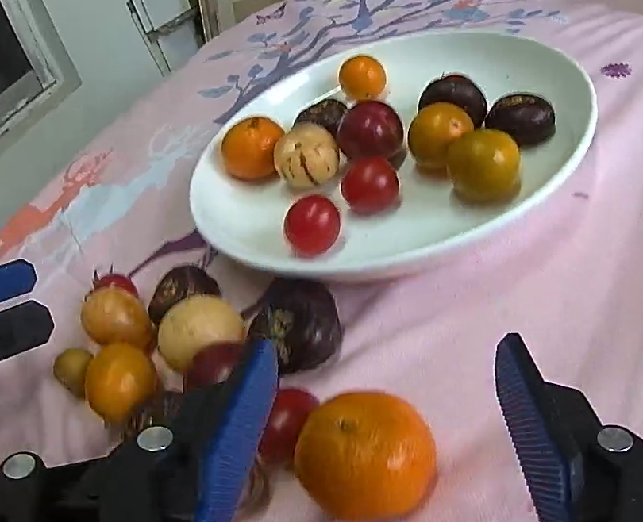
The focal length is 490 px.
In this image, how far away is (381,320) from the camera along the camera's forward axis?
0.725 ft

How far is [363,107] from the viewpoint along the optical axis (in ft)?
0.911

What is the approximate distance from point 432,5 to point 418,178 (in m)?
0.364

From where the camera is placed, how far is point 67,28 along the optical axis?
3.942 ft

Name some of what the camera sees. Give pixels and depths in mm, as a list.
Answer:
- orange [366, 454]: 141 mm

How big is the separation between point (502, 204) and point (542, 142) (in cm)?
5.7

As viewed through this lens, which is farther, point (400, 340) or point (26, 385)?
point (26, 385)

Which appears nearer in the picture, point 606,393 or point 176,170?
point 606,393

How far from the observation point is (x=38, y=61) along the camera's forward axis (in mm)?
1225

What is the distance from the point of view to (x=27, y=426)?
24.9cm

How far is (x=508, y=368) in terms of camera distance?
0.349 feet

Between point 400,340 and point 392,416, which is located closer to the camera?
point 392,416

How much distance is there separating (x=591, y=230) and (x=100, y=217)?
37.4cm

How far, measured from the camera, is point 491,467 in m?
0.152

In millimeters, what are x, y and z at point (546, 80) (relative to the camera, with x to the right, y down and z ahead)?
(144, -116, 277)

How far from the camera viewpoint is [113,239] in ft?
1.198

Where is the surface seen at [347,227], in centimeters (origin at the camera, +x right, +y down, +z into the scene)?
(1.4, -1.8, 26.9)

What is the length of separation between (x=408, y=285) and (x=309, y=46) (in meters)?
0.408
